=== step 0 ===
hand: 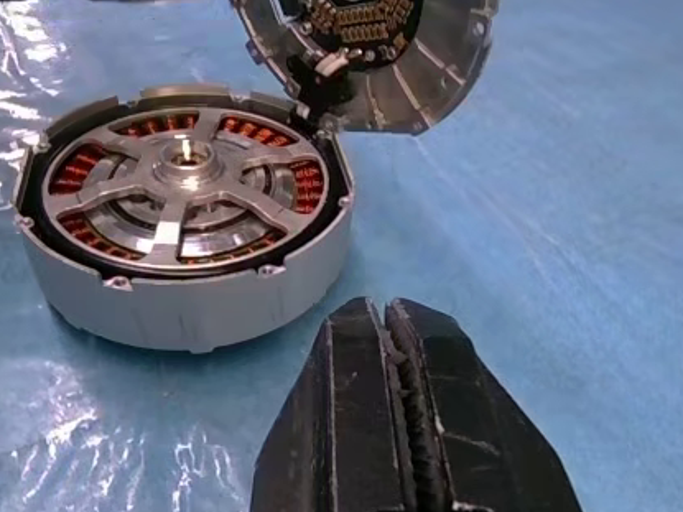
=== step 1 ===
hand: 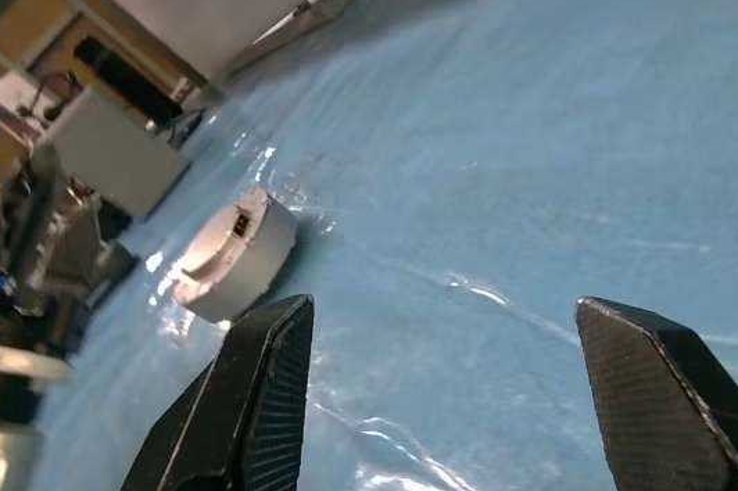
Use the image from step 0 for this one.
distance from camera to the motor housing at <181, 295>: 149 millimetres
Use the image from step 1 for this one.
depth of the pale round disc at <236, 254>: 327 millimetres
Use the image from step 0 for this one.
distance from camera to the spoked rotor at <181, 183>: 174 millimetres
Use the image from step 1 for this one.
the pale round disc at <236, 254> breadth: 87 millimetres
